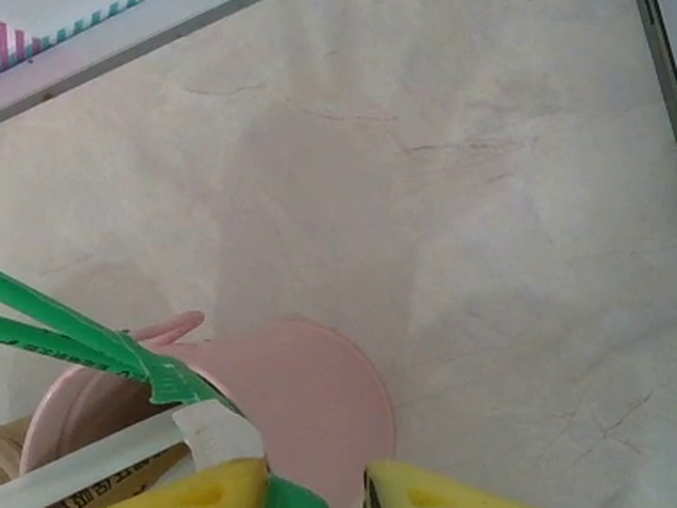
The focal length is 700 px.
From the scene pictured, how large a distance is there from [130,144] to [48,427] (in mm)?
166

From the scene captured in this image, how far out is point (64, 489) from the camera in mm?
223

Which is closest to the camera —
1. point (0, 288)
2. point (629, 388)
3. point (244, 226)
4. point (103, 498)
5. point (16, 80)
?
point (0, 288)

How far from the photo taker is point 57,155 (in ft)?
1.194

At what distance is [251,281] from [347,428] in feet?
0.295

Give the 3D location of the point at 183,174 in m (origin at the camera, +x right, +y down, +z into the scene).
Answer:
(-0.076, -0.039, 0.337)

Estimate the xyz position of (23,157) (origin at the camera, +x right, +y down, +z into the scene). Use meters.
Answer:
(-0.173, -0.053, 0.372)

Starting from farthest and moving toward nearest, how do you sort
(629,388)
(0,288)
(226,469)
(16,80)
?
(16,80) → (629,388) → (0,288) → (226,469)

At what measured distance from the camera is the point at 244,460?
0.089 metres

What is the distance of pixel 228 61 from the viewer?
1.082ft

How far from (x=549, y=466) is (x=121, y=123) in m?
0.255

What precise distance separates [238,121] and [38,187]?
12.5cm

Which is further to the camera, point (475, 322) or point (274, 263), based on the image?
point (274, 263)

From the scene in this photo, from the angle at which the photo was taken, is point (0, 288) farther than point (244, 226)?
No

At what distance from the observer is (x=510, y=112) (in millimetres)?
284

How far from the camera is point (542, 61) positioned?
281mm

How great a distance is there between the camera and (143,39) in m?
0.357

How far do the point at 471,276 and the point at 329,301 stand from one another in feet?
0.207

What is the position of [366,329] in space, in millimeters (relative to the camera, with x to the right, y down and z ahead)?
(12, 32, 304)

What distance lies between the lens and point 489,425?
11.23 inches

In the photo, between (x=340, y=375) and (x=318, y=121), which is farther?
(x=318, y=121)

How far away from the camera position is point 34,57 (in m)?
0.392

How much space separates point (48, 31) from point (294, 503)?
36.2 cm
